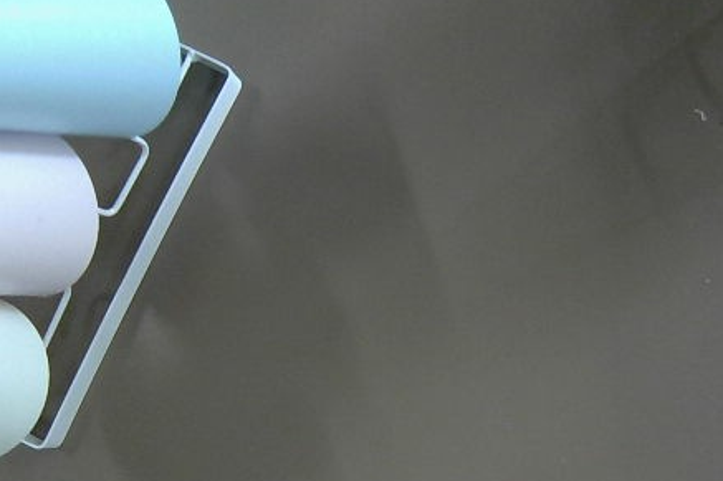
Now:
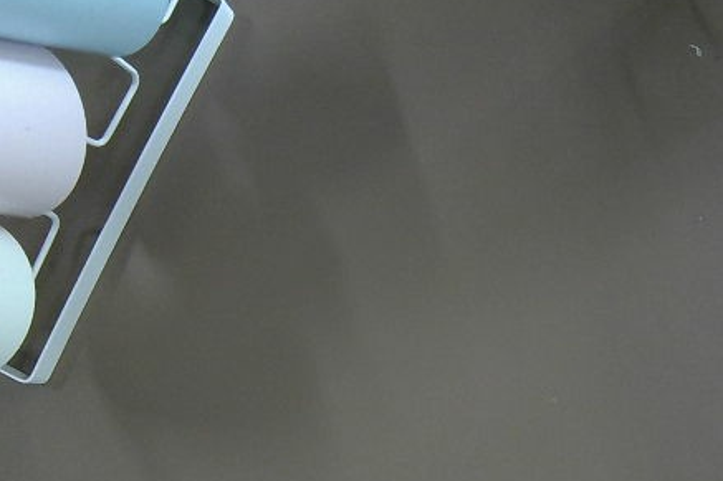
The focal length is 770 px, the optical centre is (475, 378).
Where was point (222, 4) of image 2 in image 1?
[230, 74]
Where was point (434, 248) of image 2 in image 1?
[442, 313]
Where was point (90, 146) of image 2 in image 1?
[101, 217]
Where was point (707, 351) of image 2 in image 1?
[715, 414]
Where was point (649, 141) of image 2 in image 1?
[654, 205]
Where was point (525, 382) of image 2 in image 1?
[533, 446]
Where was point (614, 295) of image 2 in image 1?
[621, 358]
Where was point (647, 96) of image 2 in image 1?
[652, 161]
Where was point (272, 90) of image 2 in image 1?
[280, 156]
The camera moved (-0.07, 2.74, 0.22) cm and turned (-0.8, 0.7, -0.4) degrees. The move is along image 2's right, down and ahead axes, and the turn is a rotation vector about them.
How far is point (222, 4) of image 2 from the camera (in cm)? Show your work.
Match in image 1: (230, 74)
Lens distortion: small
Without the rotation = (230, 74) rotated by (0.8, -0.7, 0.4) degrees = (220, 59)
Disparity in y = 59 - 4 = 55 px
Pixels from centre = 59 - 378 = -319 px
Depth = (focal length * move down - pixels from centre * move ahead) / disparity = (770 * 2.74 - (-319) * 0.22) / 55 = (2109.8 - (-70.18)) / 55 = 2179.98 / 55 = 39.6 cm
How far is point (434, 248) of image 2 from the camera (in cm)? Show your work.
Match in image 1: (442, 313)
Lens distortion: small
Without the rotation = (442, 313) rotated by (0.8, -0.7, 0.4) degrees = (433, 302)
Disparity in y = 302 - 248 = 54 px
Pixels from centre = 302 - 378 = -76 px
Depth = (focal length * move down - pixels from centre * move ahead) / disparity = (770 * 2.74 - (-76) * 0.22) / 54 = (2109.8 - (-16.72)) / 54 = 2126.52 / 54 = 39.4 cm
